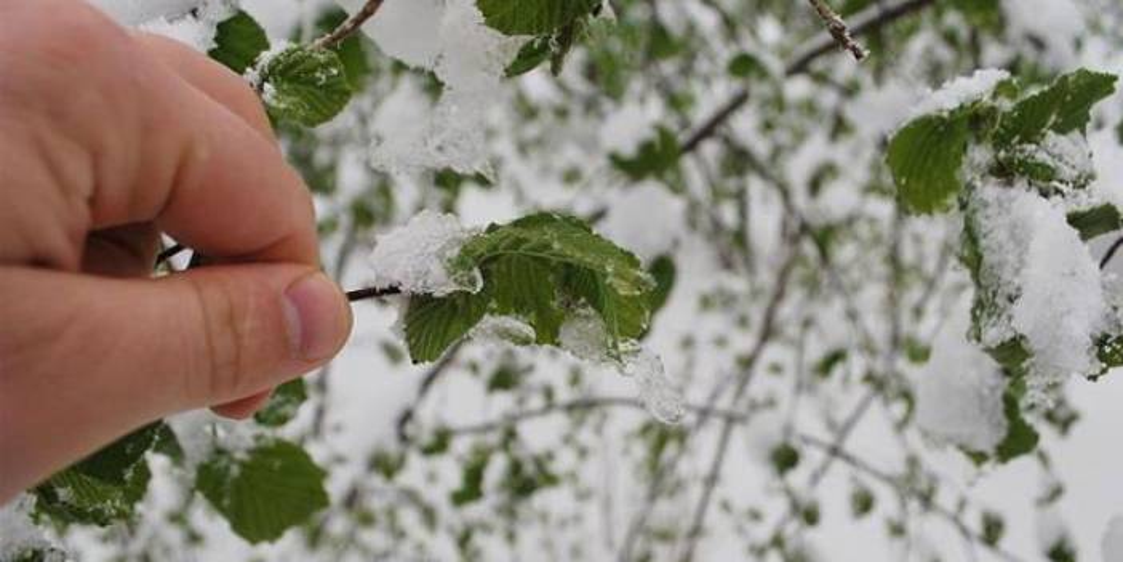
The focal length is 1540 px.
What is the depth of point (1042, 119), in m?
0.301
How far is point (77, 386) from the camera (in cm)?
21.4
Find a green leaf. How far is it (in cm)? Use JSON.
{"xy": [263, 489], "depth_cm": 37.4}
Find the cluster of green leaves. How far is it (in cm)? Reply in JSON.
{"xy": [539, 287], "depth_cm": 27.7}
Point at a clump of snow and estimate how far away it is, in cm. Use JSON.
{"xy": [1039, 285], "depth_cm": 29.4}
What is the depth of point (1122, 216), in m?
0.300
